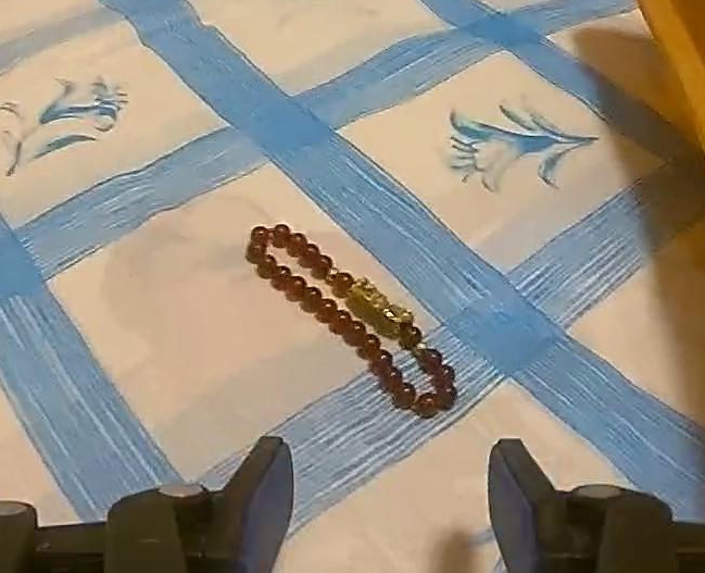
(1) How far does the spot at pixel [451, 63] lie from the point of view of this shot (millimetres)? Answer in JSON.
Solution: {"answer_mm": 323}
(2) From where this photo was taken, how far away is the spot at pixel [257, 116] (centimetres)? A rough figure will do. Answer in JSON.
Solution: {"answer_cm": 29}
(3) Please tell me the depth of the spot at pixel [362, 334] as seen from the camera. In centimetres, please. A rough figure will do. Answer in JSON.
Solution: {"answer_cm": 23}
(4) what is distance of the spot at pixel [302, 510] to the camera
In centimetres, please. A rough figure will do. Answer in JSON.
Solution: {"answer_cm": 19}
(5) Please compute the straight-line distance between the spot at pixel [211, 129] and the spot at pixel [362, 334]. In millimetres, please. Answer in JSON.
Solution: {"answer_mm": 105}
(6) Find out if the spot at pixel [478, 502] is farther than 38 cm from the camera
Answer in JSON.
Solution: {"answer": false}
